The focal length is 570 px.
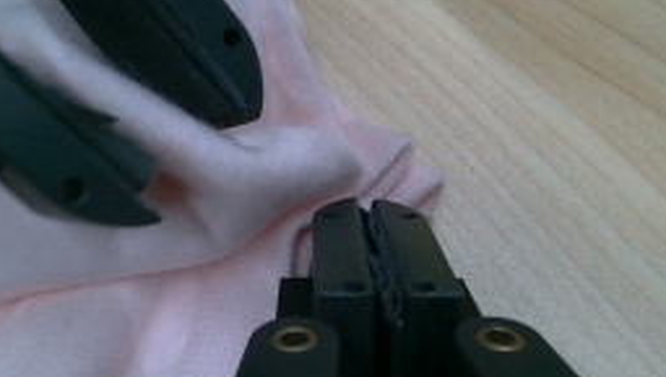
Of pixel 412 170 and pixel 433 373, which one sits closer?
pixel 433 373

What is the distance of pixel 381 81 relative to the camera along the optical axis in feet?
0.45

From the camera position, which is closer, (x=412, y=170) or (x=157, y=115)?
(x=157, y=115)

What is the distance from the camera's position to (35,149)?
0.239ft

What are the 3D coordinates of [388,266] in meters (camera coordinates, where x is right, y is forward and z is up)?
(0.007, 0.074, -0.010)

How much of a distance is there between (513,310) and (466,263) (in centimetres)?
1.3

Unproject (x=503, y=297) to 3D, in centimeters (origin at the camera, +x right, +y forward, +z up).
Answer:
(3.4, 11.2, -2.2)

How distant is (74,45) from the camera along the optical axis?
0.09m

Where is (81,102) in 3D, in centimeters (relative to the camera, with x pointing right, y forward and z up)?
(-3.7, 8.3, 1.3)

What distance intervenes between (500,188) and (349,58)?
4.9 cm

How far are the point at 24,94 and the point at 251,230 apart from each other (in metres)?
0.04

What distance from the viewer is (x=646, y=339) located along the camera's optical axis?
0.354ft

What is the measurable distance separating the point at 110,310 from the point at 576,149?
0.10m

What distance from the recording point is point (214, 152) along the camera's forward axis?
0.299ft

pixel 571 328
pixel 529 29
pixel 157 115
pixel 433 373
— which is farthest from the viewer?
pixel 529 29

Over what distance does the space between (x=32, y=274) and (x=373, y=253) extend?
2.38 inches

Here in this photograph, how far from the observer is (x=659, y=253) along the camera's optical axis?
0.12 m

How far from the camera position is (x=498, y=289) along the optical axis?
11.3 cm

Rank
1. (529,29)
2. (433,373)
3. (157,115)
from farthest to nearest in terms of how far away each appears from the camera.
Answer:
(529,29)
(157,115)
(433,373)

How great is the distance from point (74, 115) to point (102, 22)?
0.059ft

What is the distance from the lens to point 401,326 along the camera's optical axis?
64mm

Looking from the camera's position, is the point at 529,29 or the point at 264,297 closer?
the point at 264,297

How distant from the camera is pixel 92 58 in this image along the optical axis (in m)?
0.09
